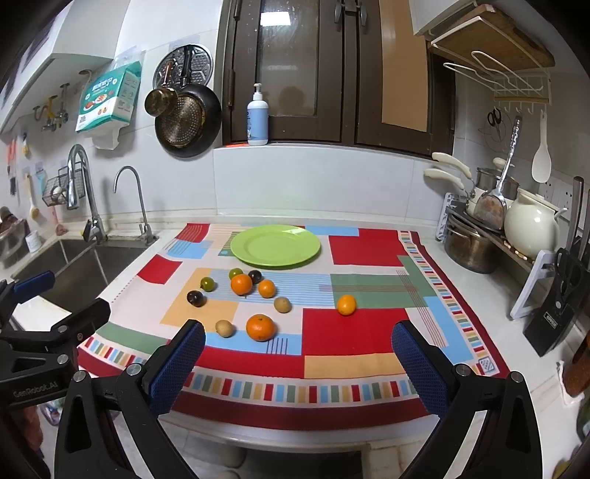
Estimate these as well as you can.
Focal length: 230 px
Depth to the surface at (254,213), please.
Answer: 66.2 cm
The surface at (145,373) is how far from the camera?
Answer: 6.2 cm
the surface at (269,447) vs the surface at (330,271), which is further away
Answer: The surface at (330,271)
